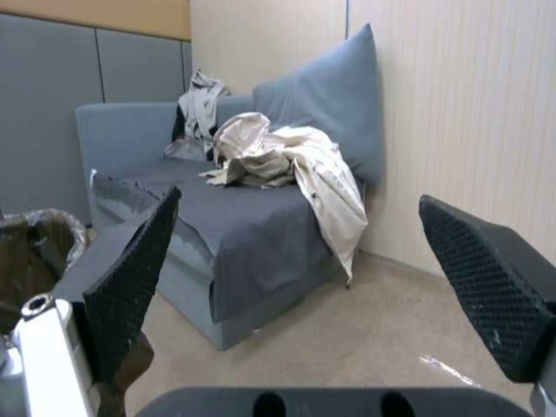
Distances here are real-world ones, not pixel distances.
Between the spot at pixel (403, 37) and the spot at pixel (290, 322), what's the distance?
846 mm
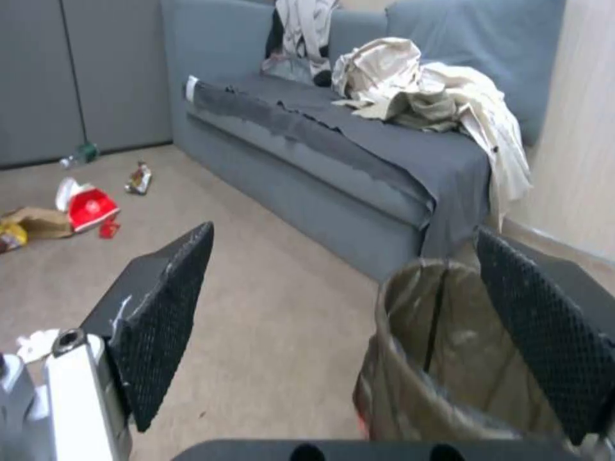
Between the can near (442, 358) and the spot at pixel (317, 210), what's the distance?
556 mm
